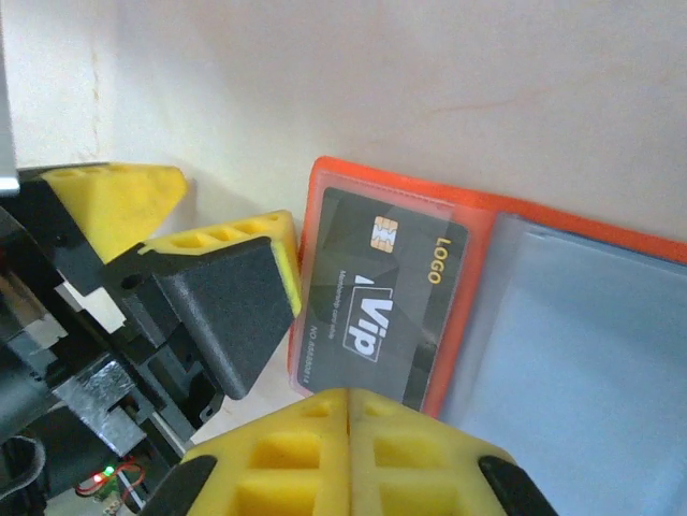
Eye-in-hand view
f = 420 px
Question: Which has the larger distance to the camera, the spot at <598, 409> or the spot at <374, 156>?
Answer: spot at <374, 156>

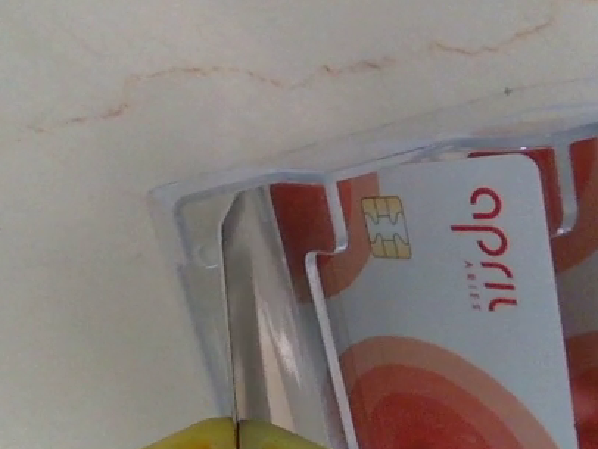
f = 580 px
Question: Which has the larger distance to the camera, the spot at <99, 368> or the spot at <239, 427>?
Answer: spot at <99, 368>

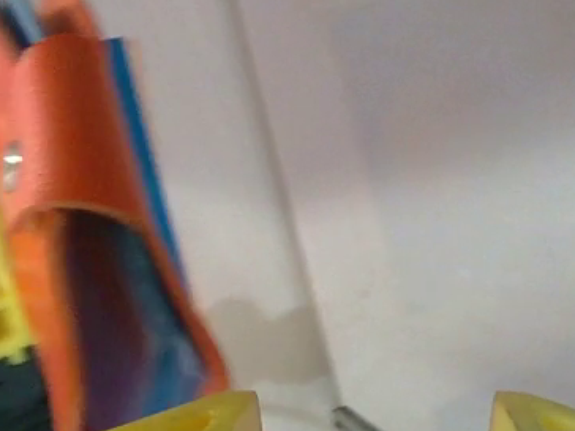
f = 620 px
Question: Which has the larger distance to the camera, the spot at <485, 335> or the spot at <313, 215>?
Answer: spot at <313, 215>

